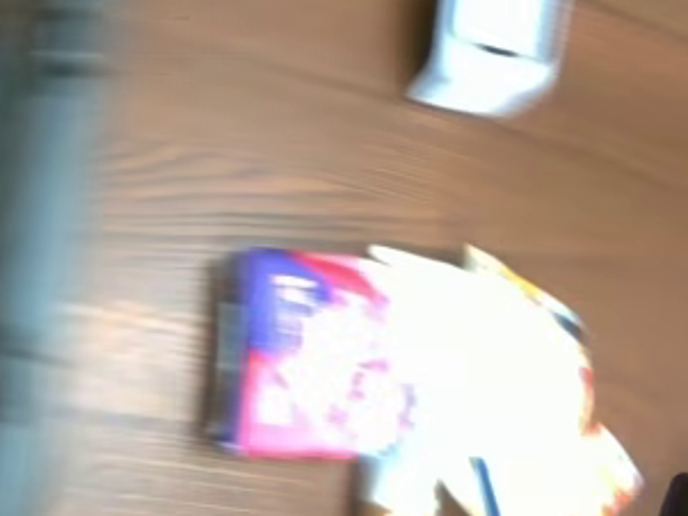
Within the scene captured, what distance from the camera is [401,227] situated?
0.607 m

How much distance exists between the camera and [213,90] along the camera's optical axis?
0.551 m

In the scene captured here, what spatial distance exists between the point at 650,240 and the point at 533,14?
25.8 cm

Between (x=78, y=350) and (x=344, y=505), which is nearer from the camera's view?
(x=78, y=350)

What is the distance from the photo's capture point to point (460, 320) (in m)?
0.573

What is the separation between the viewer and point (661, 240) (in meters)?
0.747

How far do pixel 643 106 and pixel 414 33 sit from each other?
266 millimetres

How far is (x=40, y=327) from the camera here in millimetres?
204

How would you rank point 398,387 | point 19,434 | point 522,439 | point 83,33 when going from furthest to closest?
point 522,439, point 398,387, point 83,33, point 19,434

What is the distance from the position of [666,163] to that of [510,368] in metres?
0.325

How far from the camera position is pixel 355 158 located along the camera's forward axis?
1.965ft

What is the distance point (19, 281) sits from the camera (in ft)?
0.675

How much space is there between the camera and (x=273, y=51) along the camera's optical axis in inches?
22.88

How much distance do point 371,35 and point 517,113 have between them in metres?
0.156

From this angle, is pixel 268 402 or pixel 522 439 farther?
pixel 522 439

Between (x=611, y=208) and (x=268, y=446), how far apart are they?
0.424m

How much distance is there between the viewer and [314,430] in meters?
0.478

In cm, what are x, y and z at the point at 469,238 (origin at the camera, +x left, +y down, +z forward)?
(-10.2, -1.6, 63.8)

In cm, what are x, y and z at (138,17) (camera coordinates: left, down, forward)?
(15.2, -17.8, 53.2)

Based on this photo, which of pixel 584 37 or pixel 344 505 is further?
pixel 584 37

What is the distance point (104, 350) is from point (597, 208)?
0.468 m

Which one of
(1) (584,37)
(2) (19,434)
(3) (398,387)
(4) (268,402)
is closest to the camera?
(2) (19,434)

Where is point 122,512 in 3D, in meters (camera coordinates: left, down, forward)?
(0.143, 0.164, 0.465)
